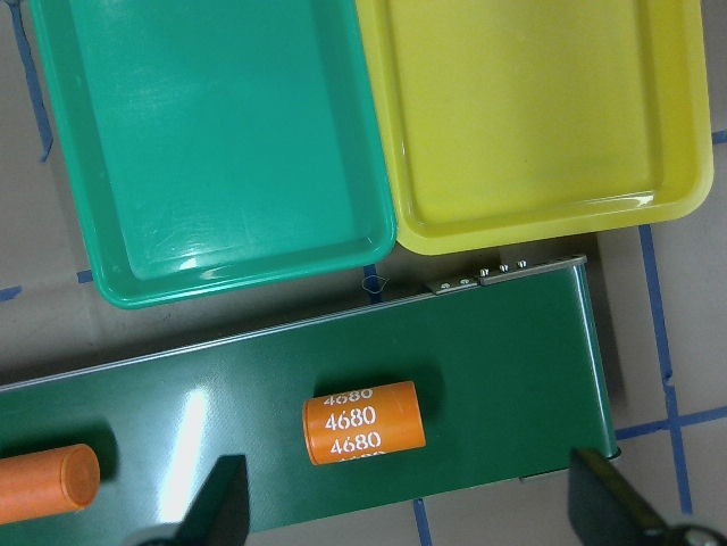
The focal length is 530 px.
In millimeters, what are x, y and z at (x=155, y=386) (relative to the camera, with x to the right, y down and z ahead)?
(-157, 84, 393)

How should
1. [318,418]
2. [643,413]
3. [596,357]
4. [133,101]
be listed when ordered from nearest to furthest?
[318,418], [596,357], [133,101], [643,413]

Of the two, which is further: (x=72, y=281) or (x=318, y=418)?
(x=72, y=281)

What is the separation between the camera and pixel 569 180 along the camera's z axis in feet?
1.459

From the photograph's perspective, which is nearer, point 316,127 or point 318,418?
point 318,418

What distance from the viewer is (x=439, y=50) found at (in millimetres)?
433

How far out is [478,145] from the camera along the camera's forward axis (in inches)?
17.40

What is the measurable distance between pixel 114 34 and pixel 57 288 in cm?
21.8

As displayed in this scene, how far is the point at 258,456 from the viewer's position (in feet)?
1.309

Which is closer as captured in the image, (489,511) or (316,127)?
(316,127)

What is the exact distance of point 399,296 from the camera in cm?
45.7

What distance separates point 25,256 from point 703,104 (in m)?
0.570

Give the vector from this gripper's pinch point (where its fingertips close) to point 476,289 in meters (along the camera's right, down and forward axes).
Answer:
(0.069, -0.046, 0.227)

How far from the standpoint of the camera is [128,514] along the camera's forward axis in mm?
403

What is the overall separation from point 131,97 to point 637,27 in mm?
420

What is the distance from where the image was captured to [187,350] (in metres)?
0.392

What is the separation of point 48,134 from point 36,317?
157mm

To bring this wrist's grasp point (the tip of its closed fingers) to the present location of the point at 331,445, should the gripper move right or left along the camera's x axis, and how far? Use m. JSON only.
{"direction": "left", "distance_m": 0.036}

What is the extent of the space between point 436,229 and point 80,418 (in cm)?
31.2

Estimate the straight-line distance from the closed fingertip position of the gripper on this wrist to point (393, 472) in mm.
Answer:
257

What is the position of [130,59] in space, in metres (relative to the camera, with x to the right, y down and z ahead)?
(-0.194, -0.175, 0.433)

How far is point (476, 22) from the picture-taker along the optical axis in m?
0.431

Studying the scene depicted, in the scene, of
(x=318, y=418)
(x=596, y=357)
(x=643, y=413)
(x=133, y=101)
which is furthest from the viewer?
(x=643, y=413)

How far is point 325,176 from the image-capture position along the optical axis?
0.441 metres

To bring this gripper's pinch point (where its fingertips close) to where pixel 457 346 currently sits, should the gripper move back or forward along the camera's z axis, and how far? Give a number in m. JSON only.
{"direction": "forward", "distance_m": 0.231}

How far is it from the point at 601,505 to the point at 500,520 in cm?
39.7

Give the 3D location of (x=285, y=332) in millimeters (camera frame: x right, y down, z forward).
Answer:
(-59, 44, 390)
